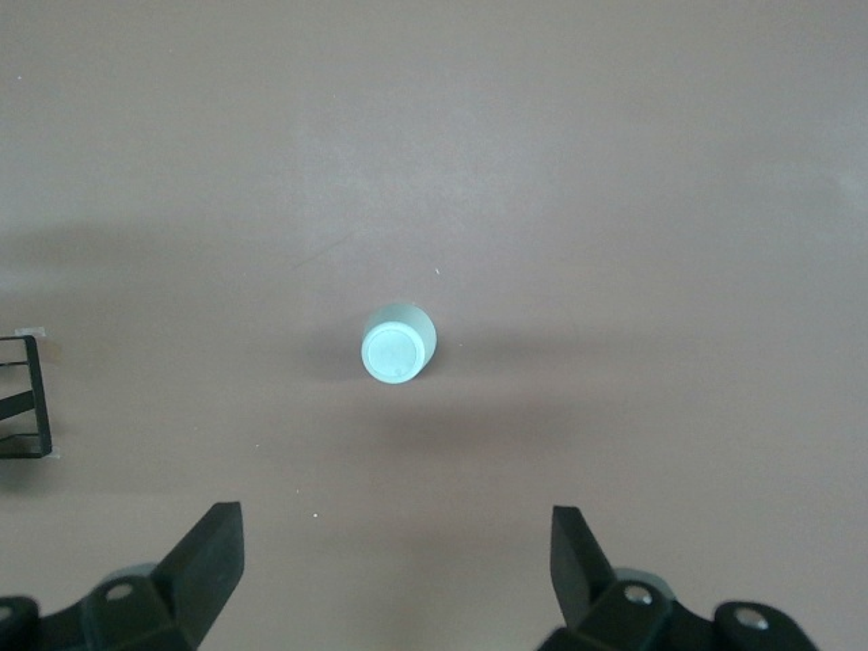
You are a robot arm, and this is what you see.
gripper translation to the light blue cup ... Left 2 centimetres; up 1 centimetre; forward 30 centimetres.
